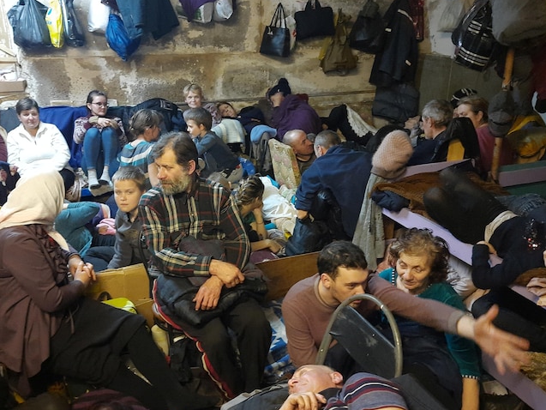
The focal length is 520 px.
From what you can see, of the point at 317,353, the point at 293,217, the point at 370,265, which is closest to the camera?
the point at 317,353

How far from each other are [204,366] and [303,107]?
410cm

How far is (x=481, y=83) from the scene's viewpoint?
5.91m

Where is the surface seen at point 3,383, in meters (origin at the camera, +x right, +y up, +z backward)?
(-1.24, -0.82, -2.35)

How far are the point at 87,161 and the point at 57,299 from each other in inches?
128

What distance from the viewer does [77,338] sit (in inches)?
98.4

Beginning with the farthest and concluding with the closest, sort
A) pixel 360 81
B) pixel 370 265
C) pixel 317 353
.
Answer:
pixel 360 81 > pixel 370 265 > pixel 317 353

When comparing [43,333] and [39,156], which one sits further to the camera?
[39,156]

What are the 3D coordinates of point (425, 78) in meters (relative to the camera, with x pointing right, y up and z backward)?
(1.99, 1.65, -6.85)

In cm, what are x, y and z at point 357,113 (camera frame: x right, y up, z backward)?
(118, 127, -725)

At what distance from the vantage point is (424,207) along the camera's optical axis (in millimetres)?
3181

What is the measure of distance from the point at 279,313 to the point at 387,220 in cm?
101

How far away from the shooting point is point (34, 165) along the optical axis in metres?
4.77

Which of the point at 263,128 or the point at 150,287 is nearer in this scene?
the point at 150,287

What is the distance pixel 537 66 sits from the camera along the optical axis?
11.5ft

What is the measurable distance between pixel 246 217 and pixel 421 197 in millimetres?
1258

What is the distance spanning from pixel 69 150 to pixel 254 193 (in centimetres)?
276

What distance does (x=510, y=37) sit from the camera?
309cm

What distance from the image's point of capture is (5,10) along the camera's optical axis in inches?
217

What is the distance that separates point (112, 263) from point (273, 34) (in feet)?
14.0

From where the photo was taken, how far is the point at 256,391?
214cm

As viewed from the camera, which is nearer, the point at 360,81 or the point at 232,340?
the point at 232,340

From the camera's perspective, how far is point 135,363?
261 cm
